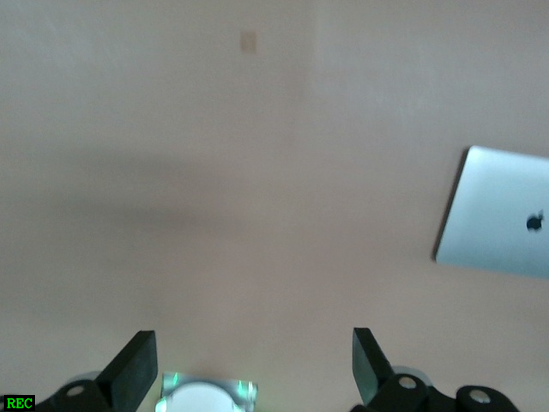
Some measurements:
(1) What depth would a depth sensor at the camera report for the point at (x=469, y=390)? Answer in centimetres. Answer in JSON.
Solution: {"result_cm": 9.9}
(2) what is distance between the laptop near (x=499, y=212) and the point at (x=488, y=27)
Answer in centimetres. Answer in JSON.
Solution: {"result_cm": 29.8}
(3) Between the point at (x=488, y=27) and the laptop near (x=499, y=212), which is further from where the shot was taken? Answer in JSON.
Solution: {"result": "laptop near (x=499, y=212)"}
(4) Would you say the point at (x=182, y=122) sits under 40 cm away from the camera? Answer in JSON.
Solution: {"result": false}
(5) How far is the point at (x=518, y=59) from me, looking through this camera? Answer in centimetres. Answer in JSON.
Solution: {"result_cm": 51.1}
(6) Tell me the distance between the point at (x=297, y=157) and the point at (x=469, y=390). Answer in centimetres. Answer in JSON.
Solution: {"result_cm": 47.5}
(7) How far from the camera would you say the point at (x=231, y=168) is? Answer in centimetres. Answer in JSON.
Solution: {"result_cm": 55.6}
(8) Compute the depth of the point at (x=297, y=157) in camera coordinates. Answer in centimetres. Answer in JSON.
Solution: {"result_cm": 55.2}
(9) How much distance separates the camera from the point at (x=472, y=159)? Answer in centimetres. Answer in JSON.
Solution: {"result_cm": 55.0}
